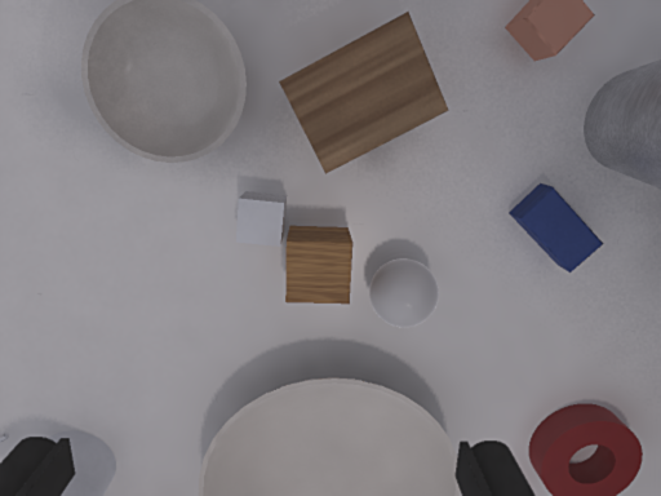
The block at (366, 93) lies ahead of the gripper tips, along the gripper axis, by 0.12m.
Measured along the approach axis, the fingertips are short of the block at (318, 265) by 0.13m.
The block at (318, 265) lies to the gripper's right.
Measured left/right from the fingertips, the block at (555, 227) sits 0.15m to the right.
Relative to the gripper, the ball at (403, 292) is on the right.
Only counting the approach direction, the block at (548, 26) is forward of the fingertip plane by 0.15m.
